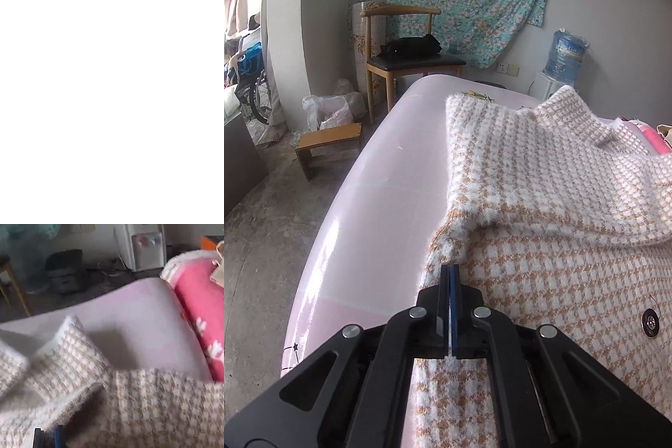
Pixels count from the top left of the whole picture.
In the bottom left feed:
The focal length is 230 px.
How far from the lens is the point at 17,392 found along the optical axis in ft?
0.87

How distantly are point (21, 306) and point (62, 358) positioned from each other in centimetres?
120.6

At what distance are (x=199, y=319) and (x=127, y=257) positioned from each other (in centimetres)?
128.1

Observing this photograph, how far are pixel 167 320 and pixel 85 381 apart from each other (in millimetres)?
155

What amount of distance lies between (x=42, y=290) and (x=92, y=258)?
1.555 ft

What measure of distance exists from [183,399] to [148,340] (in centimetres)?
11.0

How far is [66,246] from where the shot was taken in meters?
1.55

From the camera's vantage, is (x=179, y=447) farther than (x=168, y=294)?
No

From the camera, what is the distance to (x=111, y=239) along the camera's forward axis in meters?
1.59

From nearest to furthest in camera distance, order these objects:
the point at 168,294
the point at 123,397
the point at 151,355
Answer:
1. the point at 123,397
2. the point at 151,355
3. the point at 168,294

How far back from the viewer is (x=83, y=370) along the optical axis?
0.879ft

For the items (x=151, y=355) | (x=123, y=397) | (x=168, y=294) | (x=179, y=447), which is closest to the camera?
(x=179, y=447)

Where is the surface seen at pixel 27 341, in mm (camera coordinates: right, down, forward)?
(-137, 7, 351)

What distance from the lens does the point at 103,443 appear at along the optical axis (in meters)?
0.20

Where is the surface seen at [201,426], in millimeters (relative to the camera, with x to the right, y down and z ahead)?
(95, 83, 202)

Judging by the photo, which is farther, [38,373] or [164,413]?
[38,373]

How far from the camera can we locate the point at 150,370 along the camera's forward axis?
25.9 centimetres

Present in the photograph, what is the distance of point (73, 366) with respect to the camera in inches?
10.83

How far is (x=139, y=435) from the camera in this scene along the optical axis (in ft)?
0.67

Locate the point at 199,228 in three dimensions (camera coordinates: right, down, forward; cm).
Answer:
(75.3, -87.1, 157.6)

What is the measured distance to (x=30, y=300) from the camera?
4.610ft

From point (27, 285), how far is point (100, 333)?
131.6 centimetres

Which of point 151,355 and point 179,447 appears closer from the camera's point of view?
point 179,447
